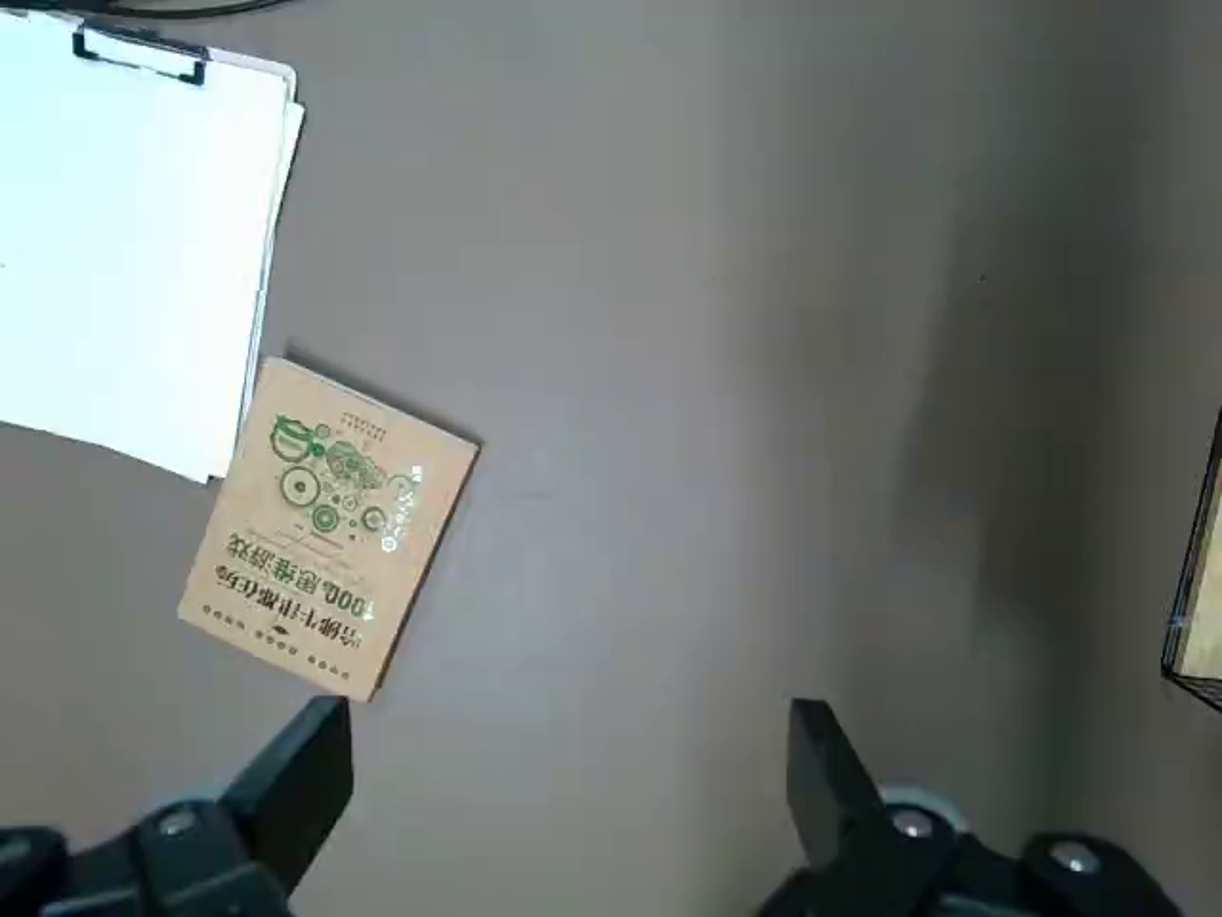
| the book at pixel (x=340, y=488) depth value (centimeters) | 57 |
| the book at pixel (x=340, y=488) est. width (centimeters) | 17 |
